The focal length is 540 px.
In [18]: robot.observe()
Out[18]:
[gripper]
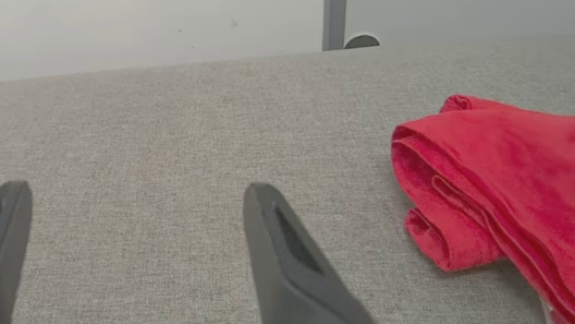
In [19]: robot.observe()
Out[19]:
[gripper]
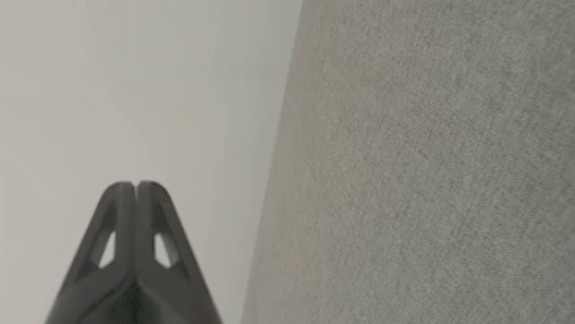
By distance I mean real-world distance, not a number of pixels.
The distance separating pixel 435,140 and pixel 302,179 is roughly 15.3 centimeters.
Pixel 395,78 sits 25.5 centimeters from the camera.
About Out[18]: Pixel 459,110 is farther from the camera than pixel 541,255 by 5.0 centimeters.
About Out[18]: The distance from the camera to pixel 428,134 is 28.0 centimeters.
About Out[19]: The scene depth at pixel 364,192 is 28.6 centimeters.
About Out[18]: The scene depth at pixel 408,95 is 38.4 centimeters.
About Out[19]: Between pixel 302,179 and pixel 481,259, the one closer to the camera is pixel 481,259.
